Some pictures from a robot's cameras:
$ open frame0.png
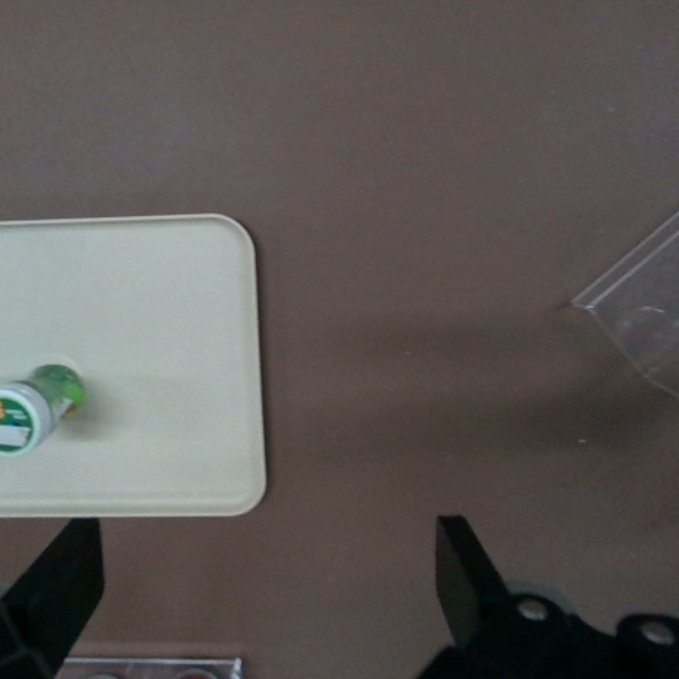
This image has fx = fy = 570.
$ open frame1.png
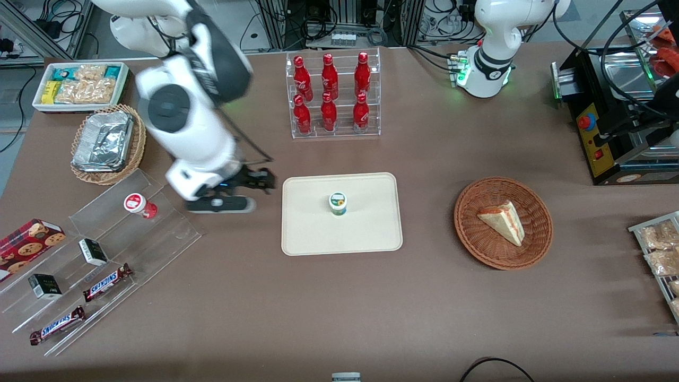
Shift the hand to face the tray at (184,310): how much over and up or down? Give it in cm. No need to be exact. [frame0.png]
10 cm left and 2 cm up, then it's aligned.

